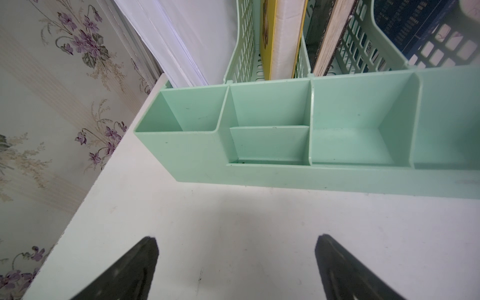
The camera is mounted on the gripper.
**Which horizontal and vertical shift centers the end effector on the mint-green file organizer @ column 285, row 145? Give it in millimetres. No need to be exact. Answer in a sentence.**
You'd go 50mm to the right and 11mm up.

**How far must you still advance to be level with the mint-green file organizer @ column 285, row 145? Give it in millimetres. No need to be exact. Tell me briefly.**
About 96mm along the axis.

